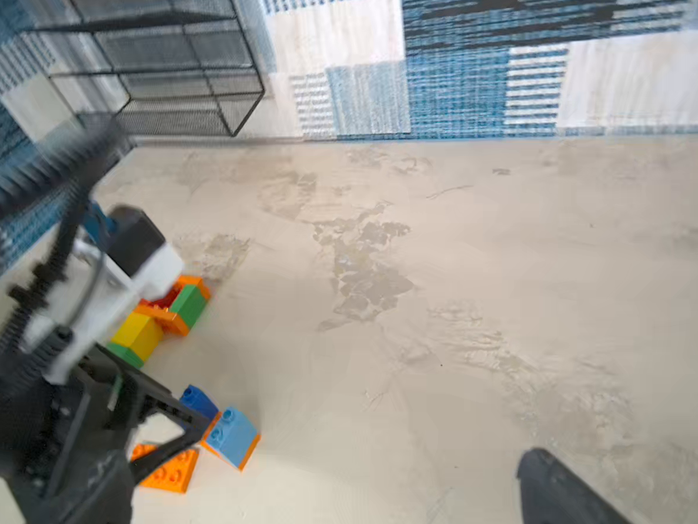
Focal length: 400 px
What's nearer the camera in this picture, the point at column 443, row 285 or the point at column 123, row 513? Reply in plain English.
The closer one is the point at column 123, row 513.
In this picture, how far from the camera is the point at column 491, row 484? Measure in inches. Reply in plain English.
It's 12.2 in away.
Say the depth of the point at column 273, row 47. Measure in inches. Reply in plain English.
I'd estimate 24.8 in.
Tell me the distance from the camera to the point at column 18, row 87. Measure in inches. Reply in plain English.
It's 26.1 in away.
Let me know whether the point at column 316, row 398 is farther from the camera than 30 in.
Nope
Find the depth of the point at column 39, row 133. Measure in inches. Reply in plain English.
Looks like 27.7 in.
